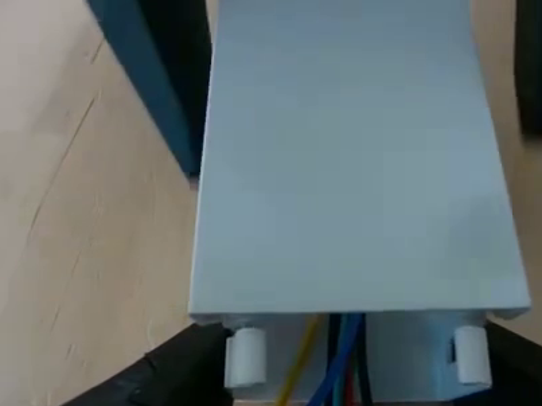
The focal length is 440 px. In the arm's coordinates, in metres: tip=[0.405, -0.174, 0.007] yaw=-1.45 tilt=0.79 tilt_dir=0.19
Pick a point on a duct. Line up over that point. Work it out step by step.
Duct: at (353, 175)
Where the gripper would land: (341, 322)
Gap right in the picture ≈ 0.001 m
Gap up in the picture ≈ 0.011 m
Picture right, in the arm's axes = (cos(yaw), sin(yaw)) = (cos(-1.45), sin(-1.45)) = (0.121, -0.993)
Picture up, in the arm's axes = (-sin(yaw), cos(yaw)) = (0.993, 0.121)
Move = gap right × picture right + gap up × picture up = 0.001 × (0.121, -0.993) + 0.011 × (0.993, 0.121) = (0.011, 0.000) m
Goal = tip + move = (0.405, -0.174) + (0.011, 0.000) = (0.416, -0.174) m
Length of the move = √(0.011² + 0.000²) = 0.011 m
Lined up before moving (within 0.02 m)? 0.011 < 0.02, so yes
